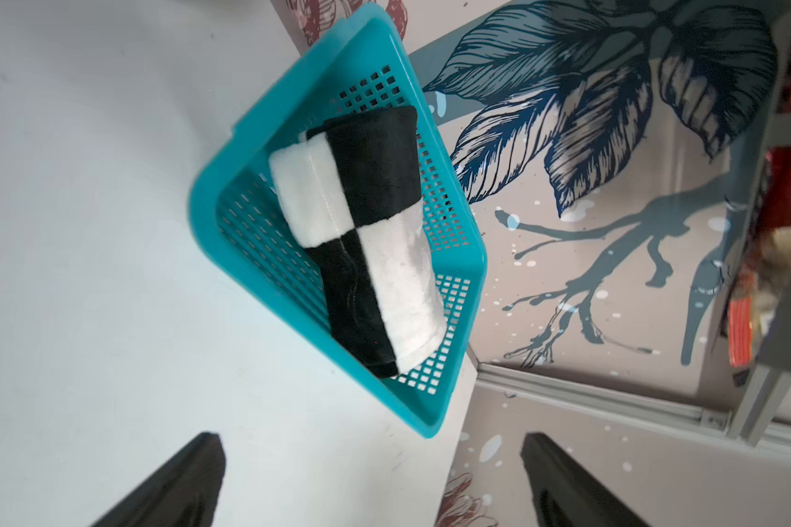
Prompt: How big is the gap between the gripper tips and the basket at (205,204), in mm?
Response: 143 millimetres

